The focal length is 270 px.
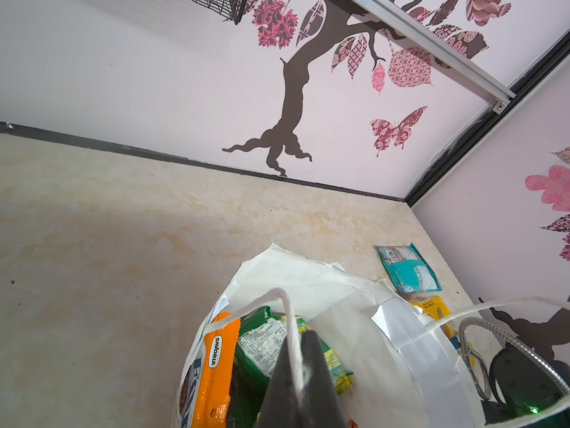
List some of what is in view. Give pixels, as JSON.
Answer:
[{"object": "handle", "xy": [290, 314]}]

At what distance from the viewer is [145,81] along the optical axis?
1.608 feet

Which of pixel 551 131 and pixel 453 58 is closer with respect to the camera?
pixel 453 58

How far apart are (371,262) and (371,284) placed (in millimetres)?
439

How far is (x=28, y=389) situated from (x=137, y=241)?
19.4 centimetres

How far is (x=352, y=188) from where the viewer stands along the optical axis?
0.890 m

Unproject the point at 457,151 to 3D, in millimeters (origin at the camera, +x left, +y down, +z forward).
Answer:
(-584, -200, 858)

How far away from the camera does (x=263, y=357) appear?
0.317 m

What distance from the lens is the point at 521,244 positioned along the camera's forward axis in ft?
2.330

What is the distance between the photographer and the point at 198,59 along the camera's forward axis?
19.17 inches

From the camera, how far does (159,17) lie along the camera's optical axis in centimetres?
42.7

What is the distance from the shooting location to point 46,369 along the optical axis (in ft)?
1.029

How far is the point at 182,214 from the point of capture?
0.510m

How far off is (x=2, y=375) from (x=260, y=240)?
1.203 feet

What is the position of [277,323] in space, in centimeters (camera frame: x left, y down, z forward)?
(0.7, 11.4, 30.8)

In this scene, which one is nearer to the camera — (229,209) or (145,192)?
(145,192)

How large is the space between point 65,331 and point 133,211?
19.0 cm

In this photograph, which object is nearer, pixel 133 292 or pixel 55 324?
pixel 55 324
